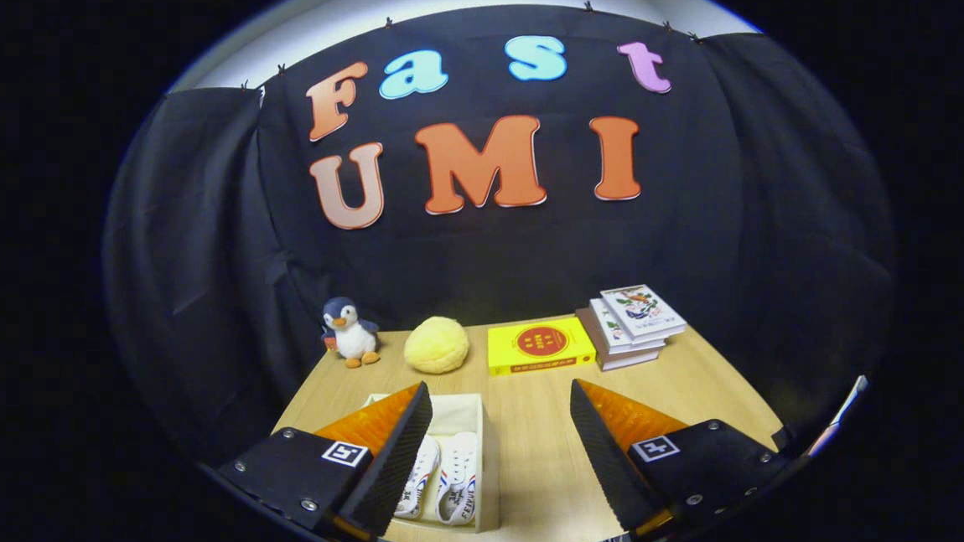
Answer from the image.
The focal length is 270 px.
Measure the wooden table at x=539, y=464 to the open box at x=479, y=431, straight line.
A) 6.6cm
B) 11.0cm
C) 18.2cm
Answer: C
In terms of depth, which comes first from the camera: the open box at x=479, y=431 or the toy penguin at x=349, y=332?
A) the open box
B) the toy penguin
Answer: A
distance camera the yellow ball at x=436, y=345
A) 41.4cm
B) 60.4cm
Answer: B
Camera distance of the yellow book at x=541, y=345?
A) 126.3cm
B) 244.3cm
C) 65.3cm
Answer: C
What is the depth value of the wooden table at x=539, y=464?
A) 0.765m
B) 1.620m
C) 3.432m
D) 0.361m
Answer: D
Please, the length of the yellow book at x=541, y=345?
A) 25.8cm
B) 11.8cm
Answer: A
